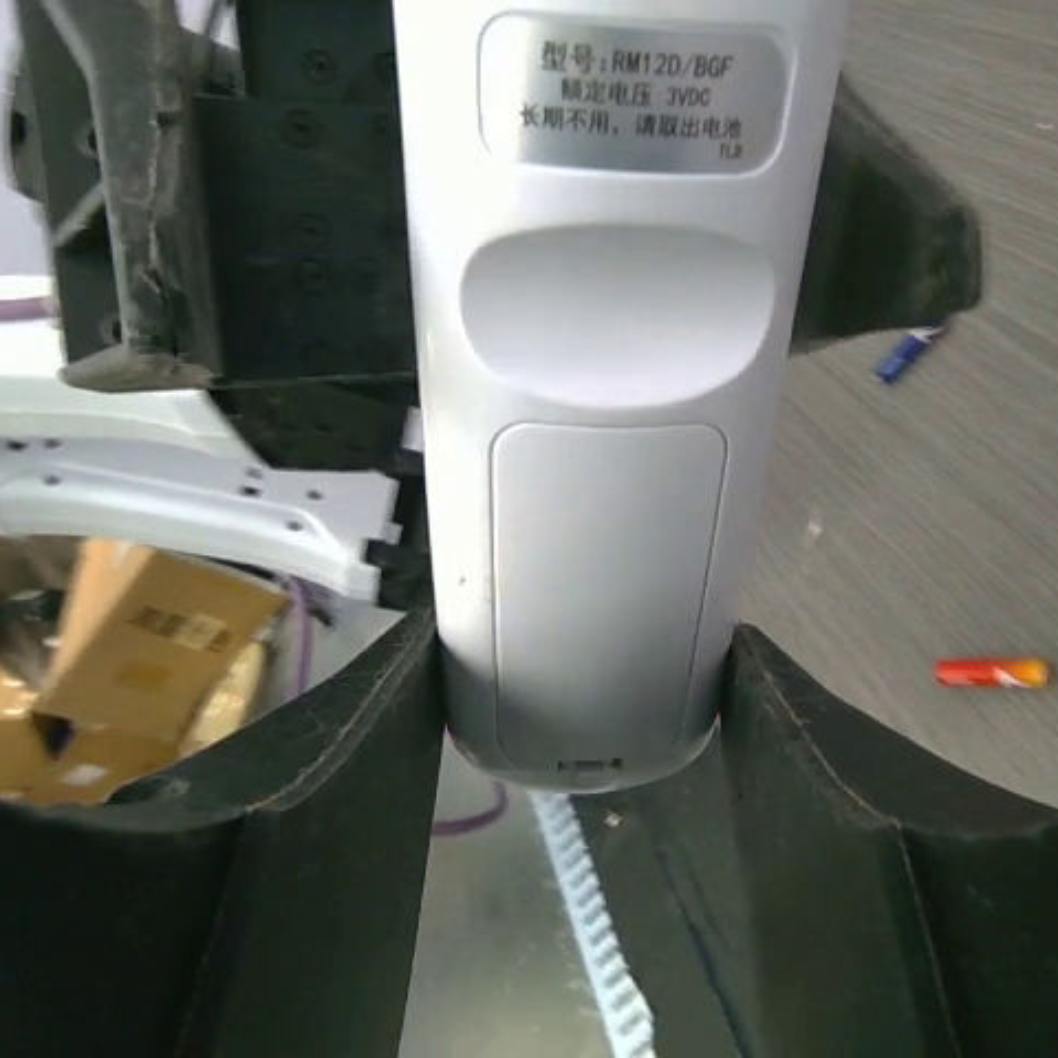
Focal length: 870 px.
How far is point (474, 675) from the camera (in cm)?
12.2
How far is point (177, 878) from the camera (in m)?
0.05
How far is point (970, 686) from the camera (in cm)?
34.0
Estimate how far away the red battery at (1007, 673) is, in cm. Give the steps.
Physical span ≈ 4.2 cm
Opposite edges: (935, 673), (1050, 673)
Span in the image = 1050 - 935 = 115 px
Distance = focal length · physical span / span in the image = 870 · 4.2 / 115 = 31.8 cm
